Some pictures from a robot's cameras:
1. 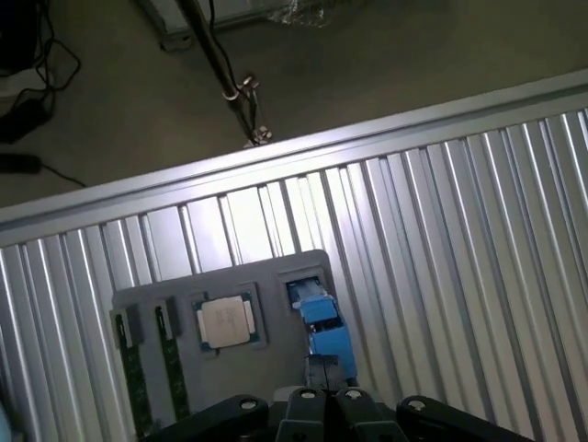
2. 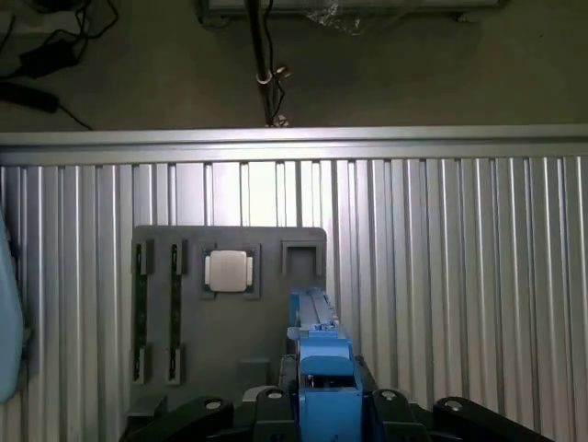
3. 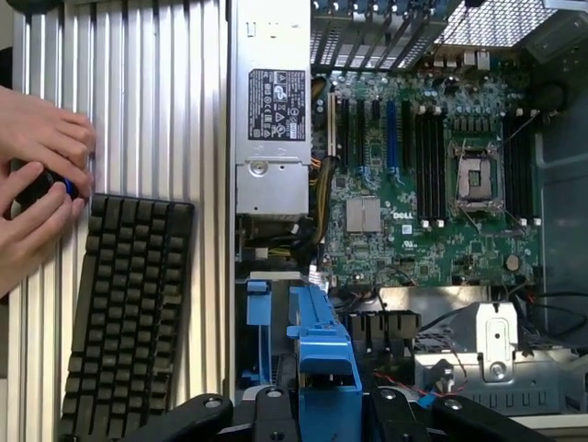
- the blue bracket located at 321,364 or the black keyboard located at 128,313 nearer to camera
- The blue bracket.
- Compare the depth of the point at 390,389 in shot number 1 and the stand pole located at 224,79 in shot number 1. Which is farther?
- The stand pole located at 224,79 in shot number 1.
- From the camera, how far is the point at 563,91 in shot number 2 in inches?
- 49.4 in.
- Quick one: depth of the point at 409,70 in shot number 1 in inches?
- 46.0 in.
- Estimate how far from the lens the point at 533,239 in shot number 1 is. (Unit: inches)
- 13.6 in.
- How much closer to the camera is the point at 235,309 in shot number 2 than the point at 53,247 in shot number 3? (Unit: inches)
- 2.8 in.
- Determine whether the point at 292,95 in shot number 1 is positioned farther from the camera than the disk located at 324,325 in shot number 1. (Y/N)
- Y.
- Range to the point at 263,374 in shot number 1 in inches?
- 13.0 in.
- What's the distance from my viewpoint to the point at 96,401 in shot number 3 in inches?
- 16.8 in.
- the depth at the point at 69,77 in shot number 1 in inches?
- 47.1 in.
